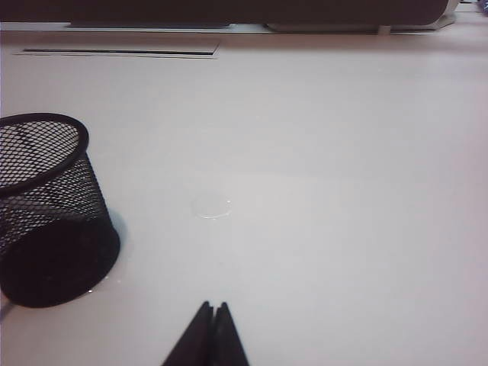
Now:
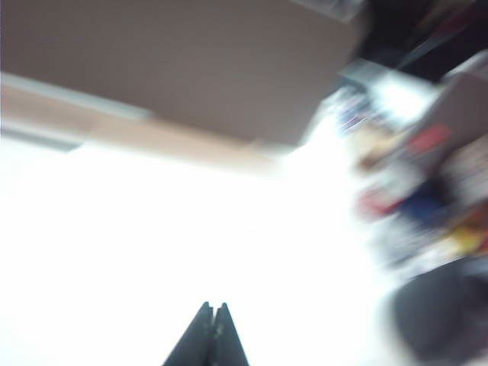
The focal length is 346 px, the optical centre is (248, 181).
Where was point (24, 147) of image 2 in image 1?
[165, 59]
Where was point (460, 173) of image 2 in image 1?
out of view
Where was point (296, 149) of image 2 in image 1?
[430, 35]
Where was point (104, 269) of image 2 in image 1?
[253, 109]
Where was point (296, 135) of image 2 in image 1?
[428, 11]
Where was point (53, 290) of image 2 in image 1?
[210, 122]
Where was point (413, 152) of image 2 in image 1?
out of view
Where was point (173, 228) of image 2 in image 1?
[313, 85]
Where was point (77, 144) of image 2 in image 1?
[208, 53]
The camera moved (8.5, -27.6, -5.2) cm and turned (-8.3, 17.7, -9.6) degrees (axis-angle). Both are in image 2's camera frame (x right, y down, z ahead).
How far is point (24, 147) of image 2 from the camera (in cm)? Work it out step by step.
Same point in image 1: (165, 59)
Lens distortion: small
Corrected for the turn = (165, 59) rotated by (8.3, -17.7, 9.6) degrees = (60, -47)
Parallax in y = -47 - 147 = -194 px
Pixels from centre = -47 - 181 = -228 px
Depth = (focal length * move down - pixels from centre * move ahead) / parallax = (346 * (-27.6) - (-228) * (-5.2)) / (-194) = (-9549.6 - 1185.6) / (-194) = -10735.2 / (-194) = 55.3 cm
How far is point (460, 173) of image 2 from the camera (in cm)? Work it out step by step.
Same point in image 1: out of view, so can't triangulate
Depth ~ 66.2 cm
